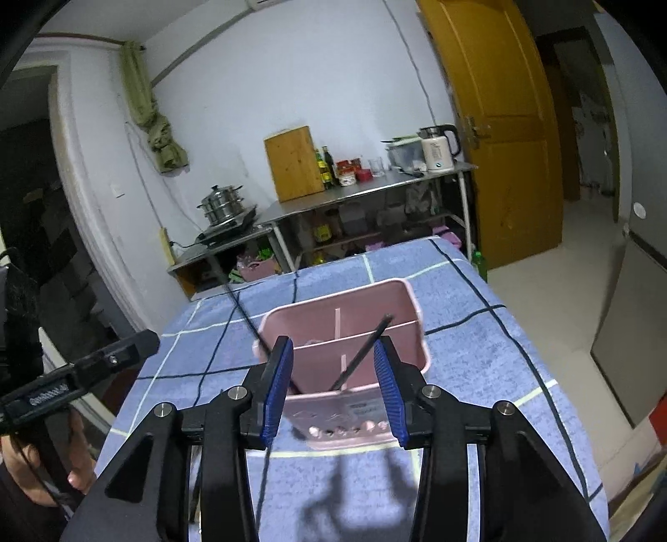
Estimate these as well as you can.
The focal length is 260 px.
camera-to-spot at pixel 348,284 distance	525 mm
sensor-to-pink divided utensil holder near 334,413 distance	206 mm
range offset the spot at pixel 304,139 behind the spot at pixel 316,271	791 mm
